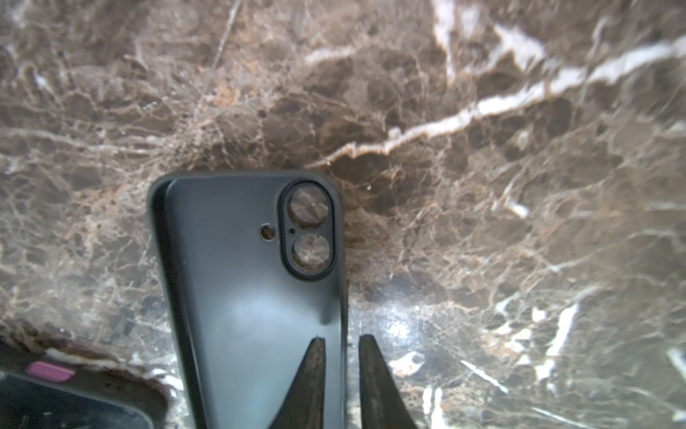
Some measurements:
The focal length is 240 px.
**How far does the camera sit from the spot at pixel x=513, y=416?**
about 12.2cm

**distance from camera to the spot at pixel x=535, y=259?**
about 10.2cm

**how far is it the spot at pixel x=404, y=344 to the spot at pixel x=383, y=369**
about 4.3cm

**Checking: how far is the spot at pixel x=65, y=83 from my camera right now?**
about 8.8cm

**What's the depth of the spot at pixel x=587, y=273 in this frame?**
about 10.4cm

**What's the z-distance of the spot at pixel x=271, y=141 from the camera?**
about 9.2cm

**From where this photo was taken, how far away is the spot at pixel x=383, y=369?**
about 7.5cm

